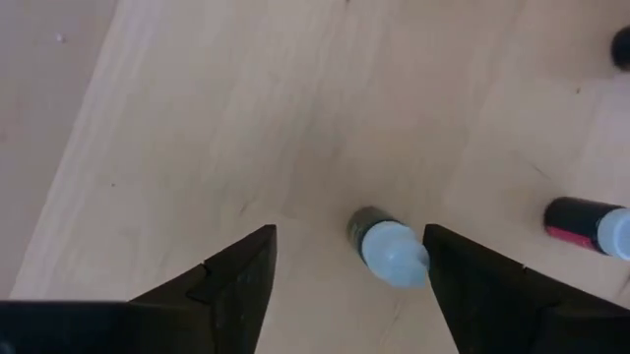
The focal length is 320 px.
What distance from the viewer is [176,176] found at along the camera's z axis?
11.6cm

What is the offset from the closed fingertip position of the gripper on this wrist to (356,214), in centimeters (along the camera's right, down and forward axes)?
(0.5, -0.5, 1.6)

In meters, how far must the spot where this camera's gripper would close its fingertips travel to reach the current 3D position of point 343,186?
0.022

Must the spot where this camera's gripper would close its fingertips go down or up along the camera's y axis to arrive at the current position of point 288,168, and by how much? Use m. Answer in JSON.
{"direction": "up", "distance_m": 0.023}

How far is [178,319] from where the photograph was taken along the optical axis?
4.6 cm

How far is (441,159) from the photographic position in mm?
127

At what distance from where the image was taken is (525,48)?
0.414 ft

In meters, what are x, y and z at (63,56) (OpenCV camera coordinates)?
(-0.087, -0.042, 0.108)

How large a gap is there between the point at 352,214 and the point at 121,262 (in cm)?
8.9

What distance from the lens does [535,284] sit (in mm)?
63

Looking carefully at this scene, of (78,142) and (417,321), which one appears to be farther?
(417,321)

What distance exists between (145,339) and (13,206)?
0.113m

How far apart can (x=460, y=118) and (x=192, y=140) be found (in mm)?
103

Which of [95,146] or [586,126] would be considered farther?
[586,126]

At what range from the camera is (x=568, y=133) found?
133 mm

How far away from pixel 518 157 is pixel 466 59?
0.151 ft

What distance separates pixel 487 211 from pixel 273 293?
0.094 metres

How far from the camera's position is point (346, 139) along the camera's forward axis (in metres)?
0.122

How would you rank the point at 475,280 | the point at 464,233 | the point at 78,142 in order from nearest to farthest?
the point at 475,280 → the point at 78,142 → the point at 464,233

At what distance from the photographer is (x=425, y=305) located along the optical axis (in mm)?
134

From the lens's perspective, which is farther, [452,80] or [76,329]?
[452,80]

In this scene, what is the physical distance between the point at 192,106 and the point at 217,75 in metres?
0.014

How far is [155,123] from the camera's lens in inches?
4.47

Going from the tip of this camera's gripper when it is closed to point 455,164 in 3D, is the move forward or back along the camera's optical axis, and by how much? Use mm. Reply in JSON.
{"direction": "forward", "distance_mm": 19}

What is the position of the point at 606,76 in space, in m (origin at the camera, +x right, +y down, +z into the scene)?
(0.120, -0.043, 0.132)

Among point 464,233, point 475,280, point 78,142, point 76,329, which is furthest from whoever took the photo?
point 464,233

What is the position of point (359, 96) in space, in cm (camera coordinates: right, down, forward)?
(1.6, -3.2, 12.1)
